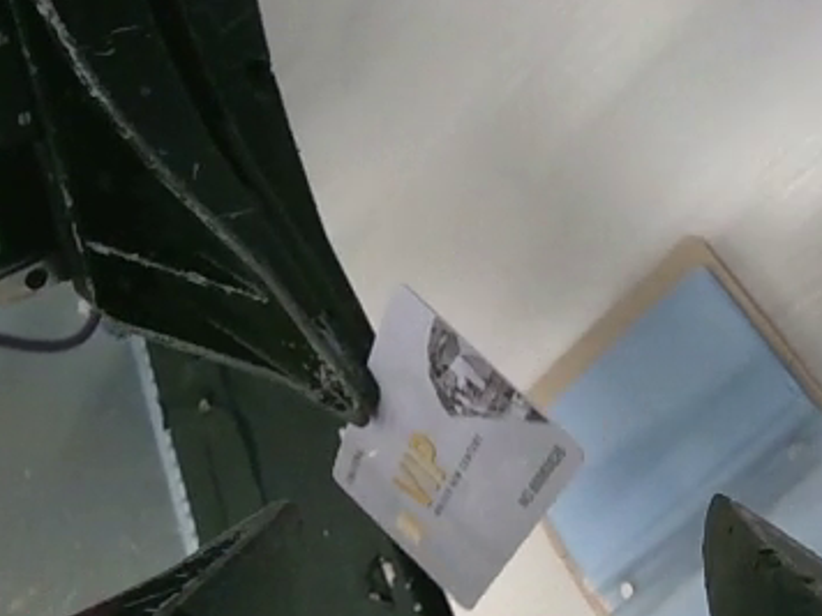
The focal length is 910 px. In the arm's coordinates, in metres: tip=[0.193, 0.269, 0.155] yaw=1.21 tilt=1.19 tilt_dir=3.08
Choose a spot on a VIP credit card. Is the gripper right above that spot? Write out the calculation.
VIP credit card: at (453, 467)
Spot straight below the gripper: (808, 556)
Offset right in the picture ~ -0.042 m
Offset up in the picture ~ 0.016 m
Picture right, in the arm's axes = (cos(yaw), sin(yaw)) = (cos(1.21), sin(1.21)) = (0.353, 0.936)
Picture up, in the arm's axes = (-sin(yaw), cos(yaw)) = (-0.936, 0.353)
Move = offset right * picture right + offset up * picture up = -0.042 * (0.353, 0.936) + 0.016 * (-0.936, 0.353) = (-0.030, -0.034) m
Goal = tip + move = (0.193, 0.269) + (-0.030, -0.034) = (0.163, 0.235) m
Distance to move = sqrt((-0.030)**2 + (-0.034)**2) = 0.045 m
Lined up (within 0.02 m)? 0.045 >= 0.02, so no
